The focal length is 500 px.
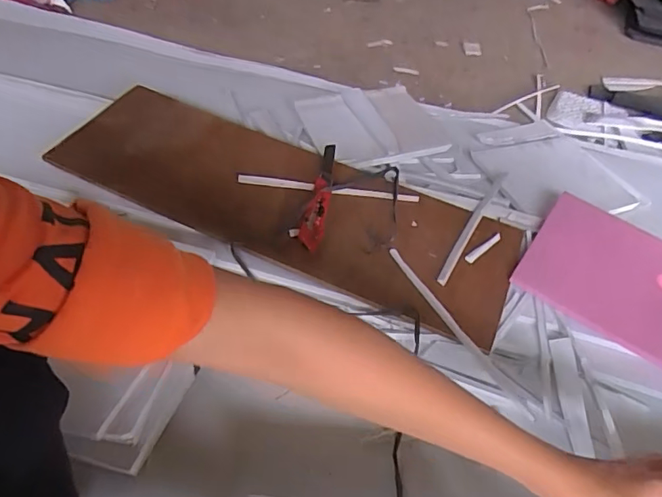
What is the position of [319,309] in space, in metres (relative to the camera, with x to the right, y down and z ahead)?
(-0.007, 0.037, 0.306)

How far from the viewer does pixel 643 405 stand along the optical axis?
627 mm

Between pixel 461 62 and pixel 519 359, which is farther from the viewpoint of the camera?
pixel 461 62

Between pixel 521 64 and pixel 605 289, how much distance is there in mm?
898

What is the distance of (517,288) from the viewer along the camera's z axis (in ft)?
2.199

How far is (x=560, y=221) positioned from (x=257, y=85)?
682mm

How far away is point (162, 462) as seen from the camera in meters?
0.553

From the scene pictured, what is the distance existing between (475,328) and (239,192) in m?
0.397

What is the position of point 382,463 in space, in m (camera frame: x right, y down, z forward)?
(0.058, 0.242, 0.566)

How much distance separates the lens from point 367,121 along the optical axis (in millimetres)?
952

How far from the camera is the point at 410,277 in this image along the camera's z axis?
66.8cm

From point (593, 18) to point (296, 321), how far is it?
1604mm

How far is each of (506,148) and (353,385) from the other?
0.755 m

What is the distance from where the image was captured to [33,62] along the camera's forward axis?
122.8cm

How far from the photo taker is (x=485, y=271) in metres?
0.683

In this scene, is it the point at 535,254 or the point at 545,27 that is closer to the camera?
the point at 535,254

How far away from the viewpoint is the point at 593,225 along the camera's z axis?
755 millimetres

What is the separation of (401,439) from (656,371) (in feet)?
1.070

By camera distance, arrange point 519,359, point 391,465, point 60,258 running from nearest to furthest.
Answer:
point 60,258
point 391,465
point 519,359

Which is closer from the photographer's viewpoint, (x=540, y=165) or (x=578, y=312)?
(x=578, y=312)

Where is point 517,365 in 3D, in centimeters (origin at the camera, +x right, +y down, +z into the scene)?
(23.7, 14.9, 63.8)

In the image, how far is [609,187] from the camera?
2.916 feet

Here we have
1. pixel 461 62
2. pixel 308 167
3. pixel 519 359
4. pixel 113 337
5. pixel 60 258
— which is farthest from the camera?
pixel 461 62
